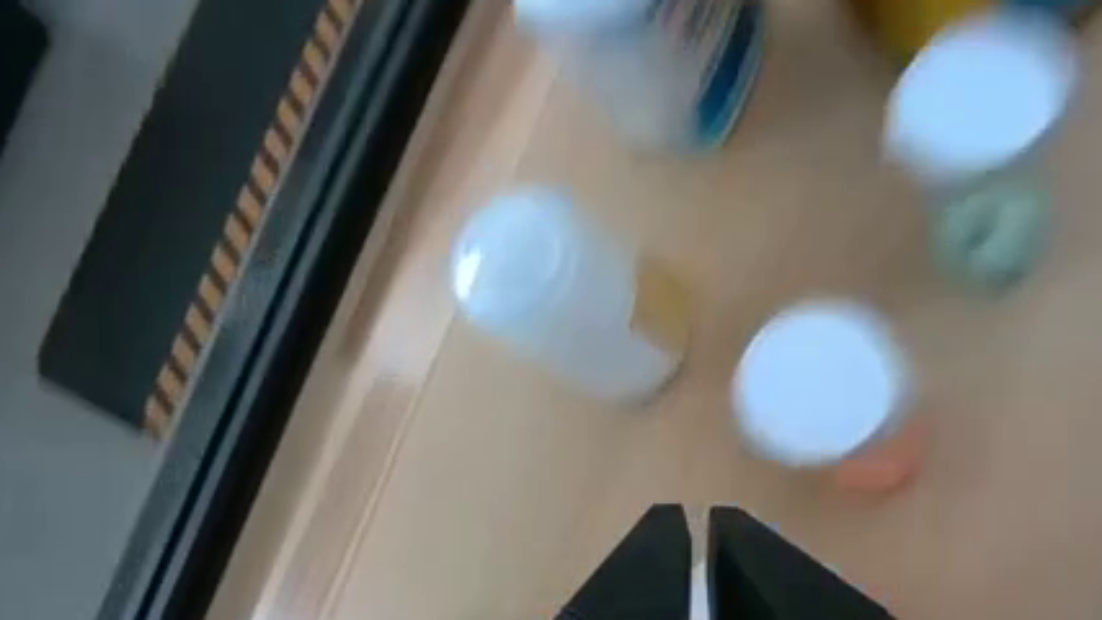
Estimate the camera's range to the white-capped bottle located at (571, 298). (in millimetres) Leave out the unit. 173
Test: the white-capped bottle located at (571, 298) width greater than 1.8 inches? No
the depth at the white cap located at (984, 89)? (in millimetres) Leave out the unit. 140
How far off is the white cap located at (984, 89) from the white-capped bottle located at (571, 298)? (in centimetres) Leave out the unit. 8.5
